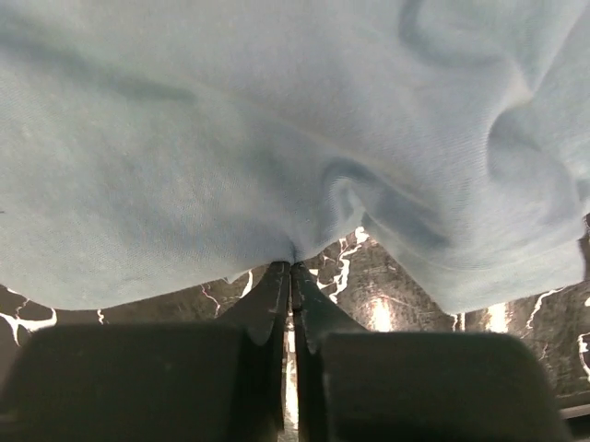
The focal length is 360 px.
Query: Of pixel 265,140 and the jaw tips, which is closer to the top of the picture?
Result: pixel 265,140
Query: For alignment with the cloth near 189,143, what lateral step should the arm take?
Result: 3.7 centimetres left
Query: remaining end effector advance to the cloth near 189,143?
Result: about 2.4 centimetres
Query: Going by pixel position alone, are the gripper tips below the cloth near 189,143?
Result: yes
